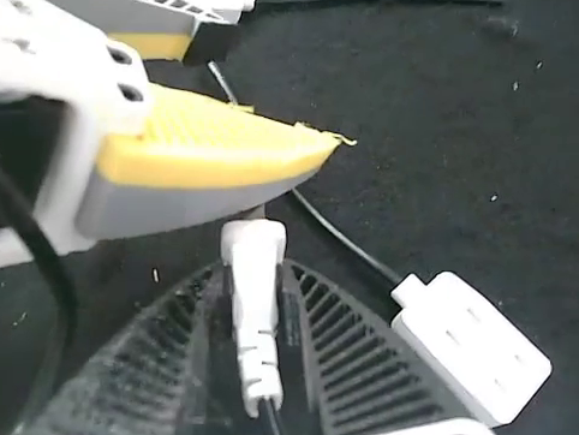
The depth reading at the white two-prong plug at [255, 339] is 116 millimeters.
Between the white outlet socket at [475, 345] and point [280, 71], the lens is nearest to the white outlet socket at [475, 345].
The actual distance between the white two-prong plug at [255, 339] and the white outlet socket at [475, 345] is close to 100 millimeters.
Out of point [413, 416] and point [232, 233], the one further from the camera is point [232, 233].
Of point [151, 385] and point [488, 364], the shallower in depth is point [151, 385].
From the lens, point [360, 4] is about 267 millimeters away.
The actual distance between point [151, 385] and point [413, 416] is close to 42 millimeters.
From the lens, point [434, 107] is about 247 millimeters away.
